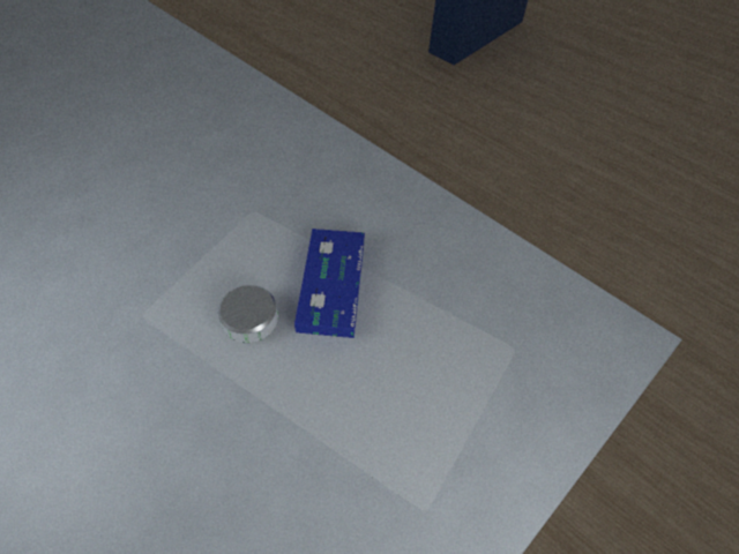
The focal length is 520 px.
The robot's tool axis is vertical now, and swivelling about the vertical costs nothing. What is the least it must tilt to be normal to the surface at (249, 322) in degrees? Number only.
1
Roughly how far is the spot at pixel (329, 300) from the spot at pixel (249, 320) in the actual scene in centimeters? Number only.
12.0
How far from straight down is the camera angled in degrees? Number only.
37
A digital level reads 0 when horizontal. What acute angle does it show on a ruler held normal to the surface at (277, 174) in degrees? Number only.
90
